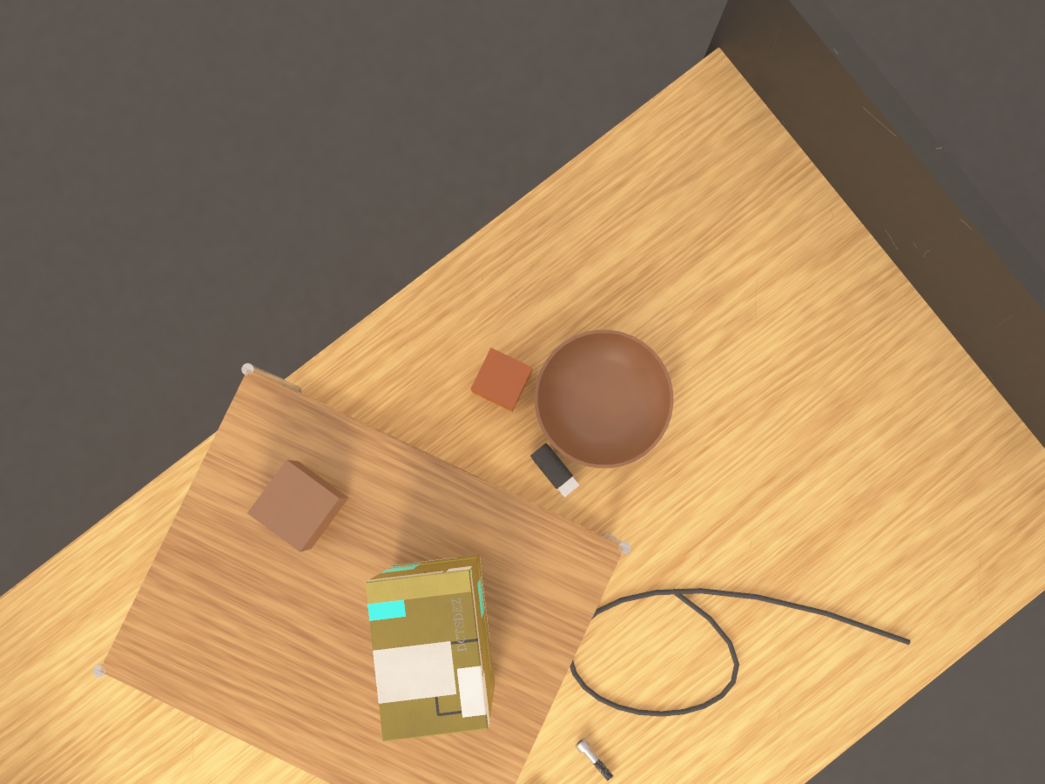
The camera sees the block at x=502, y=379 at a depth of 1056 millimetres.
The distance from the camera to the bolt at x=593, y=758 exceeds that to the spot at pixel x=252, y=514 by 212 millimetres.
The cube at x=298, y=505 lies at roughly 848 millimetres from the camera.
